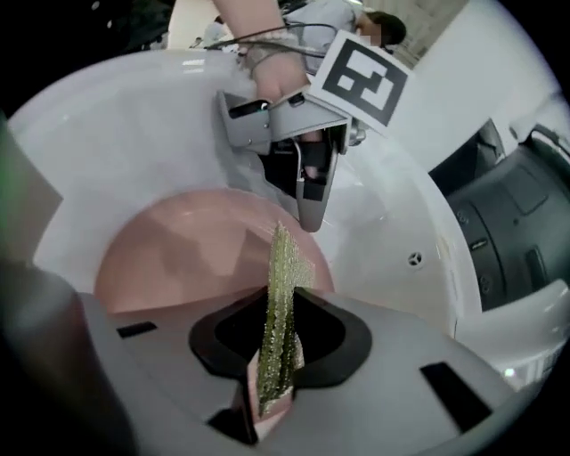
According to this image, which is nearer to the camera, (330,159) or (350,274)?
(330,159)

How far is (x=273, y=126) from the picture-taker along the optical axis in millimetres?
87

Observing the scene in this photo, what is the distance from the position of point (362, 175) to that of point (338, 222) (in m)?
0.09

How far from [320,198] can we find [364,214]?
5.62 inches

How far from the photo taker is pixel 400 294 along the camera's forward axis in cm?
10.7

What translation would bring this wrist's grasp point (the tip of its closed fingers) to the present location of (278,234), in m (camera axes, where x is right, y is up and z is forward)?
(0.001, 0.042, 0.003)

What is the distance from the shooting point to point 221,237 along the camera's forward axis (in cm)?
15.4

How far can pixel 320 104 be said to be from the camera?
6.5cm

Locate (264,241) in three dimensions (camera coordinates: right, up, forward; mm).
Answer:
(-28, -27, 173)

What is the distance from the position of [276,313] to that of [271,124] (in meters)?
0.14

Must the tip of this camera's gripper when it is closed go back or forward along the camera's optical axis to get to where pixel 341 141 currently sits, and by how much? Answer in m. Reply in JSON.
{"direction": "back", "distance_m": 0.024}

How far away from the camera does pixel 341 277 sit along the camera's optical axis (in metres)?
0.18

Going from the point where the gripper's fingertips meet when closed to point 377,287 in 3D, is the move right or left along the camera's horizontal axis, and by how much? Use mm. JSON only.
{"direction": "right", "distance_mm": 119}

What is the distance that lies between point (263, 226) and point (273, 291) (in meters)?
0.10

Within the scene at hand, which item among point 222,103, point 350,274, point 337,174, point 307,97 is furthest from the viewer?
point 337,174

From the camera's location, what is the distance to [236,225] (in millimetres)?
164

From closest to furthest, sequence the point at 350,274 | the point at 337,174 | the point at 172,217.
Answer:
the point at 172,217
the point at 350,274
the point at 337,174

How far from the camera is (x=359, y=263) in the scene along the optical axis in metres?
0.18

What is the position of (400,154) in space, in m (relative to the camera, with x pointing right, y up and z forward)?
(0.296, 0.173, 0.260)

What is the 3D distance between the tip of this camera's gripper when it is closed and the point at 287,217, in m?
0.09

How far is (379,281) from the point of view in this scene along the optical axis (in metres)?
0.14

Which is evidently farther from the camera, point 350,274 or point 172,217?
point 350,274

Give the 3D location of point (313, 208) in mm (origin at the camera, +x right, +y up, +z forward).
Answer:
(28, 13, 132)

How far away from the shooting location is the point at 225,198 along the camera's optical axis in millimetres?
158

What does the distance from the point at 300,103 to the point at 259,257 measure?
16.2 cm

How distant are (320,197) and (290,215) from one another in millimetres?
65

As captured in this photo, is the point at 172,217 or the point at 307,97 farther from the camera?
the point at 172,217
